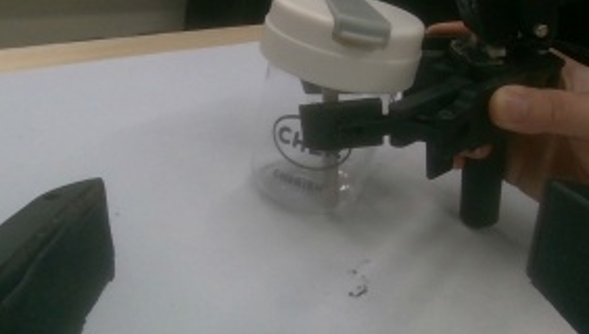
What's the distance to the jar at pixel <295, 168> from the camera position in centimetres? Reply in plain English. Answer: 25 centimeters or so.
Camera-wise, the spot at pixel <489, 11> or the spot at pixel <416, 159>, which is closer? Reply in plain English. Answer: The spot at pixel <489, 11>, I think.
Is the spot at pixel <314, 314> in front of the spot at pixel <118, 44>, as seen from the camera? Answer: Yes
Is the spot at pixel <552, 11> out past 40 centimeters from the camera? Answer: No
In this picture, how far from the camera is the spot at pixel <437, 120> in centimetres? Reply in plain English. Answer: Looks like 20 centimeters.
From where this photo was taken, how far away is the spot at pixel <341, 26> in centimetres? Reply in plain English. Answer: Approximately 20 centimeters.
